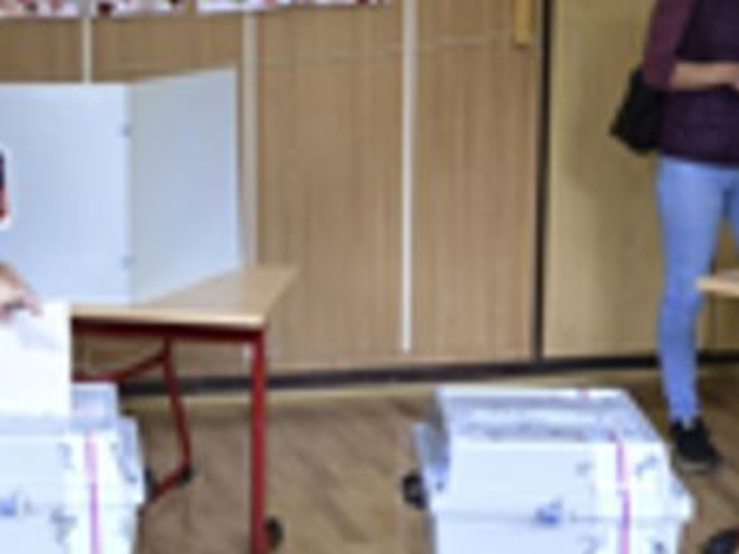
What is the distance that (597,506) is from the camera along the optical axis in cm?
249

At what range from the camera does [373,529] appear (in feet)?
12.8

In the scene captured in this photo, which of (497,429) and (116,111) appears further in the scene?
(116,111)

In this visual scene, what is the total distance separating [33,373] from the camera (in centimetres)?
252

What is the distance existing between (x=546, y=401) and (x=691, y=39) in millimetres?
1608

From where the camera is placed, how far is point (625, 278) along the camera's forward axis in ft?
16.8

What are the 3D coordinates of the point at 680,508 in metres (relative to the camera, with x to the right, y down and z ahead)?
(0.46, 0.34, 2.49)

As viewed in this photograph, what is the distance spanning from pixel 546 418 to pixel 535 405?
0.09 m

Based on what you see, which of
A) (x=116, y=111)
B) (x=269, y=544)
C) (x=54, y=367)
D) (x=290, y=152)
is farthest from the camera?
(x=290, y=152)

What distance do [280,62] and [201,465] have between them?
124cm

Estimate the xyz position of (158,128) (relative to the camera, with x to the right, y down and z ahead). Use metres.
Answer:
(-0.43, -0.30, 3.27)

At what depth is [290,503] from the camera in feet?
13.3

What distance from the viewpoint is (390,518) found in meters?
3.98

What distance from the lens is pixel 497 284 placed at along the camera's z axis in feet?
16.6

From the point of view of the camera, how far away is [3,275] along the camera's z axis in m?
2.32

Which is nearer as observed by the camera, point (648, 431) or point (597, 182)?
point (648, 431)

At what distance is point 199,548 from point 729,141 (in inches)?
64.4

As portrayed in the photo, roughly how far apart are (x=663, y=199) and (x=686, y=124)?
22 centimetres

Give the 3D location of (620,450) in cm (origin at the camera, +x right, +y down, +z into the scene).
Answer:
(38, 26, 250)

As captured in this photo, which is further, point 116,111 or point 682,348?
point 682,348

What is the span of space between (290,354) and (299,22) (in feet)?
3.32

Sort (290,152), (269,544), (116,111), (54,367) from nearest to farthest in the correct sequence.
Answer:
1. (54,367)
2. (116,111)
3. (269,544)
4. (290,152)

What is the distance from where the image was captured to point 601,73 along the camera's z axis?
16.3 feet
